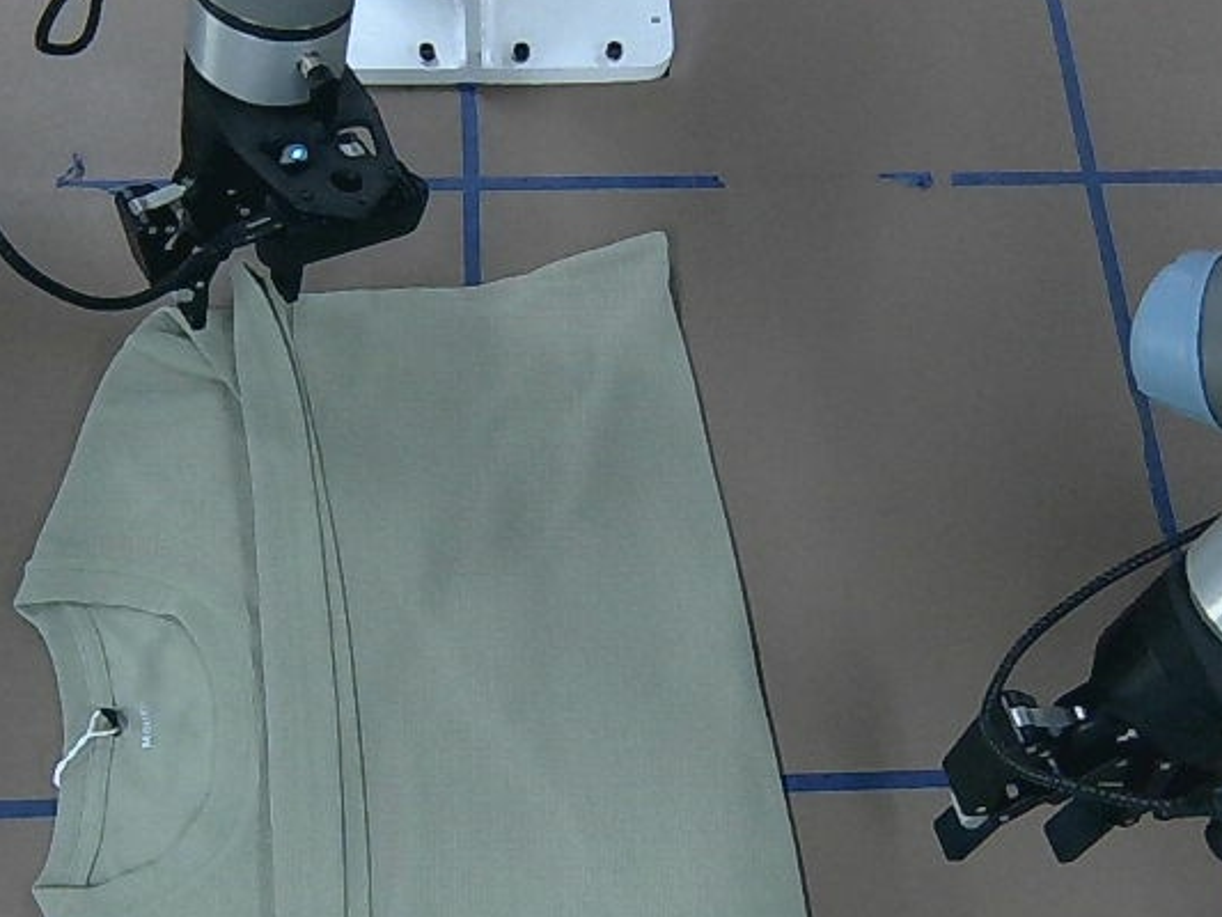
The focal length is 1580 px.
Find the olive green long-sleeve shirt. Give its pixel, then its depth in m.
(418, 792), 0.825 m
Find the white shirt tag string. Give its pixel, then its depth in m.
(92, 730), 0.834 m
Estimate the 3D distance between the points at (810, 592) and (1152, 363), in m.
0.236
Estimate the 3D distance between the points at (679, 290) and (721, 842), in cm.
34.7
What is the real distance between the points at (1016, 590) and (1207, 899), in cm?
19.3
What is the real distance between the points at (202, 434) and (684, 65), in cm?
40.4
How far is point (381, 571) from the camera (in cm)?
88.3
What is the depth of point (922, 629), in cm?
88.5
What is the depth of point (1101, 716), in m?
0.654
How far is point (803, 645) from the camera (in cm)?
88.0
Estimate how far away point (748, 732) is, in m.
0.840
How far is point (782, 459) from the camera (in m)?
0.926
